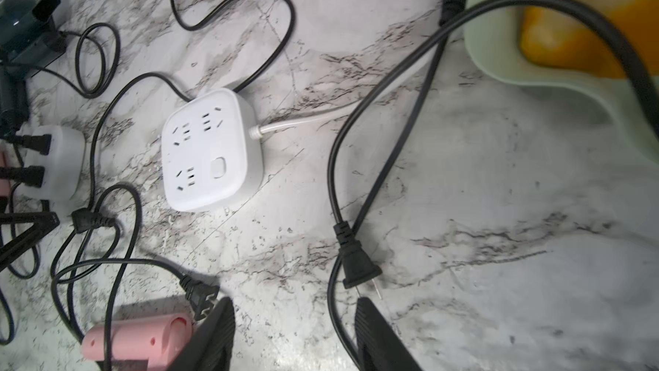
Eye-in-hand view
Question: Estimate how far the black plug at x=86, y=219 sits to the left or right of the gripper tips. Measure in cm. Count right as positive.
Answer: -25.9

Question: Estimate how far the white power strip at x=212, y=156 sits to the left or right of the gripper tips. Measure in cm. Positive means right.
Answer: -7.6

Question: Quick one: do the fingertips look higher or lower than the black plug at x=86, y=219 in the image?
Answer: lower

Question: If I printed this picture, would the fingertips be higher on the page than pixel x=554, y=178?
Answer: no

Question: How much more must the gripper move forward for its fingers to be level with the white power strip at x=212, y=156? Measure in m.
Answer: 0.143

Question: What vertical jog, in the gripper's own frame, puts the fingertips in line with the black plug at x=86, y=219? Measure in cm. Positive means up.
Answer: -9.6

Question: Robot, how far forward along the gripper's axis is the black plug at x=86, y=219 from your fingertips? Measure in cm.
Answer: 18.5

